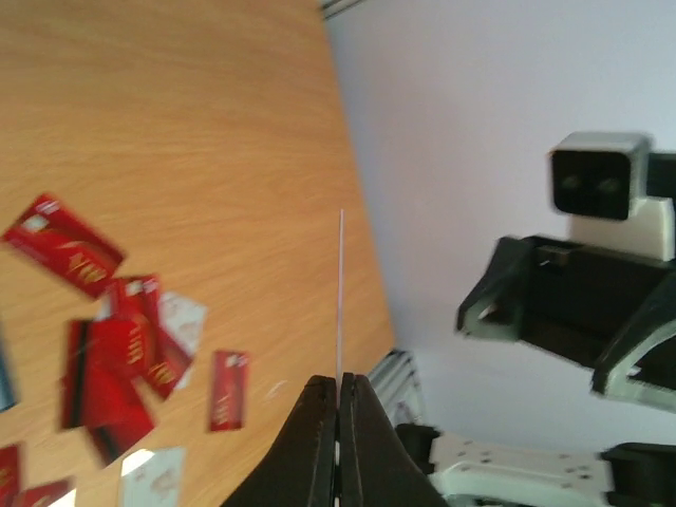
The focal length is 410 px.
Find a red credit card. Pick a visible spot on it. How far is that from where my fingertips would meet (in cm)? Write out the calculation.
Where the fingertips would meet: at (337, 396), depth ~ 9.5 cm
Red credit card: at (230, 364), depth ~ 46.8 cm
Ahead = object depth - fingertip depth = 46.8 - 9.5 = 37.3 cm
Right of the fingertips ~ -11.8 cm
Down from the fingertips ~ 9.6 cm
Distance = sqrt(ahead**2 + right**2 + down**2) = sqrt(37.3**2 + (-11.8)**2 + 9.6**2) = 40.3 cm
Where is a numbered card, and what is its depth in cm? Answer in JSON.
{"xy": [151, 472], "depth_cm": 36.9}
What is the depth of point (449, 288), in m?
0.810
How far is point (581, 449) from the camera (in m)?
0.751
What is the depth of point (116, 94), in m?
0.398
